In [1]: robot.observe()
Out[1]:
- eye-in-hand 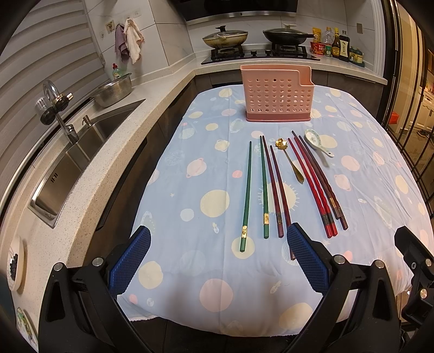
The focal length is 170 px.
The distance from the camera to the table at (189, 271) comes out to 21.1 cm.
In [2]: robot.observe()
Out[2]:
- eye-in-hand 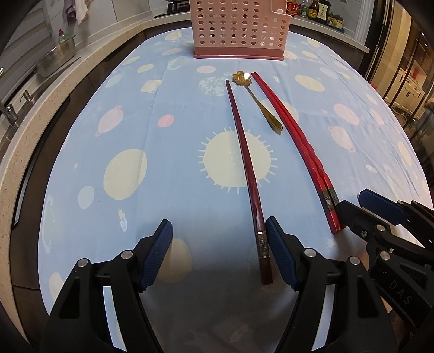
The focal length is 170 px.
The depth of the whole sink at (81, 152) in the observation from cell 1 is 59.0 cm.
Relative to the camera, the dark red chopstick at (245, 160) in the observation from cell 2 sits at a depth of 14.5 cm.
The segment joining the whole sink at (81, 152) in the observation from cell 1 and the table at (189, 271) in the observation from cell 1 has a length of 75.8 cm.
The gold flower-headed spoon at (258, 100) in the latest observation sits 18.7 cm from the camera.
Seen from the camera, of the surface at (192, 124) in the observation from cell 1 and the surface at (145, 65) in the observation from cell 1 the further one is the surface at (145, 65) in the observation from cell 1.
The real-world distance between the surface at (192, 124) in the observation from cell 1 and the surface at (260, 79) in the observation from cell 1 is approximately 23.1 cm.
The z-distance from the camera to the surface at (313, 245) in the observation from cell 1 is 7.8 cm.
